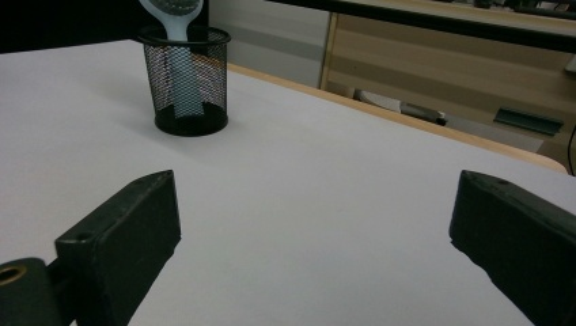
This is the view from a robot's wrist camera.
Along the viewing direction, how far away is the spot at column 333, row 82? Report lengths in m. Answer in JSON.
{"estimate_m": 1.583}
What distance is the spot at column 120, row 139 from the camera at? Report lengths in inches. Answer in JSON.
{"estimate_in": 11.7}
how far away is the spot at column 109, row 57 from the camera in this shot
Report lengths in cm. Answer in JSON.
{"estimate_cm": 52.3}
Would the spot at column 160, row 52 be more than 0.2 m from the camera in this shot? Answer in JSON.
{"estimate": true}
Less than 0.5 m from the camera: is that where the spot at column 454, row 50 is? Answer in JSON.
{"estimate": false}
